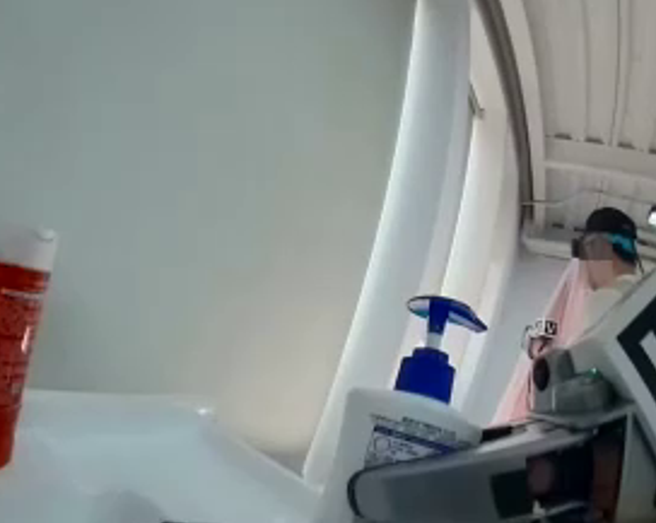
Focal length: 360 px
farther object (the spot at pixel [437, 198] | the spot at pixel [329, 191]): The spot at pixel [437, 198]
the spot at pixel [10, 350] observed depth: 7.5 inches
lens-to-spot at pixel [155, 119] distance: 21.2 inches
